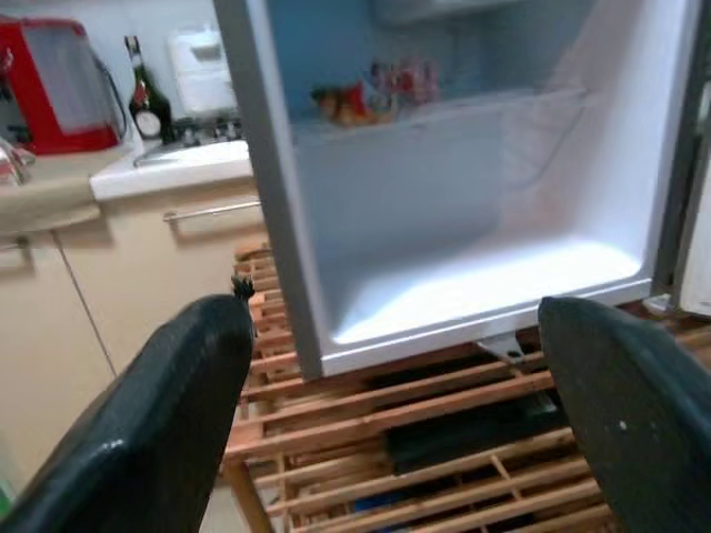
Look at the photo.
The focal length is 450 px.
Give me the direct distance from the spot at column 463, row 274 to the spot at column 624, row 320. In mm, please. Answer in a sentence. -> A straight line from the spot at column 463, row 274 to the spot at column 624, row 320 would be 470 millimeters long.
How far is the spot at column 624, row 320 from me, looking through this camera? In mm, please. Answer in a sentence. -> Relative to the camera, the spot at column 624, row 320 sits at a depth of 77 millimeters.
Compute the depth of the spot at column 682, row 334 in camera coordinates. In mm, please. Answer in a sentence. -> The estimated depth of the spot at column 682, row 334 from the camera is 475 millimeters.
How far are the spot at column 682, row 334 and the spot at column 601, row 392 from each other? In mm, please. Answer in a sentence. -> Taking depth into account, the spot at column 682, row 334 and the spot at column 601, row 392 are 500 millimeters apart.
Can you tell how far the spot at column 640, row 389 is from the camera? In mm, please. Answer in a sentence. -> The distance from the camera to the spot at column 640, row 389 is 67 millimeters.
distance from camera to the spot at column 463, row 274? In mm, please. Answer in a sentence. -> The camera sees the spot at column 463, row 274 at a depth of 540 millimeters.
Estimate depth: the spot at column 626, row 241. In mm, please. Answer in a sentence. -> Looking through the camera, the spot at column 626, row 241 is about 503 millimeters away.
